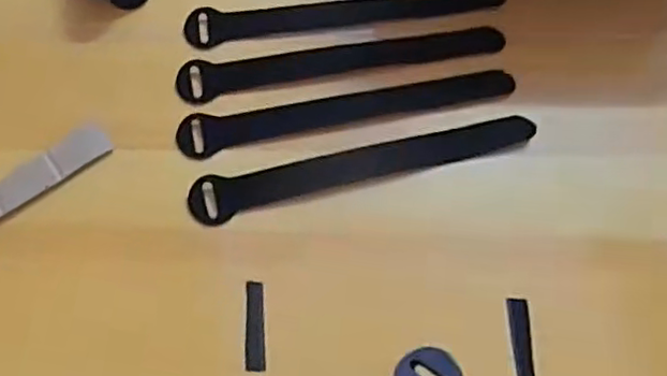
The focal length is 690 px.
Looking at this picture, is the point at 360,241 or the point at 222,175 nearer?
the point at 222,175

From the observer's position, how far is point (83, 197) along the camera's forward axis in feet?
1.520

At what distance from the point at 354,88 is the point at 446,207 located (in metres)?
0.161

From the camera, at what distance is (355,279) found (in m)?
0.558

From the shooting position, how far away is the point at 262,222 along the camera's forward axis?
54.5 cm

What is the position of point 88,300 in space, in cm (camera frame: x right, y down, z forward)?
(-17.5, 8.1, 48.0)

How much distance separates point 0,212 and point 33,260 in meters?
0.094

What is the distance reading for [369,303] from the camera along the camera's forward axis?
0.559 m

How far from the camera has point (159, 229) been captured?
510mm

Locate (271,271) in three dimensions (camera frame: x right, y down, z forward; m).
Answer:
(-0.051, 0.064, 0.550)

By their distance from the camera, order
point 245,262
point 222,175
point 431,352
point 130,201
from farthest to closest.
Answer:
1. point 245,262
2. point 130,201
3. point 222,175
4. point 431,352

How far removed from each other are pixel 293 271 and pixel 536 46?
25.9cm

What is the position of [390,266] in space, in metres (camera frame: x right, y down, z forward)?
(0.040, 0.059, 0.560)

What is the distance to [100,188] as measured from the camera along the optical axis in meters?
0.472

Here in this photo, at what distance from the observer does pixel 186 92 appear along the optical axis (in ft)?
1.323

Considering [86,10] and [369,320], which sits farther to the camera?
[369,320]

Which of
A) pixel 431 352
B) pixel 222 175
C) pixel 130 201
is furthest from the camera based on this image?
pixel 130 201

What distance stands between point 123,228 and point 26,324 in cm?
9.4

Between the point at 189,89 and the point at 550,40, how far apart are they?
0.303 meters

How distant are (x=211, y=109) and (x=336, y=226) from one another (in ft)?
0.604

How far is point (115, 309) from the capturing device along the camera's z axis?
1.625 feet

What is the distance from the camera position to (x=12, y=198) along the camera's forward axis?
0.362 m

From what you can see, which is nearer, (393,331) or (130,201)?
(130,201)
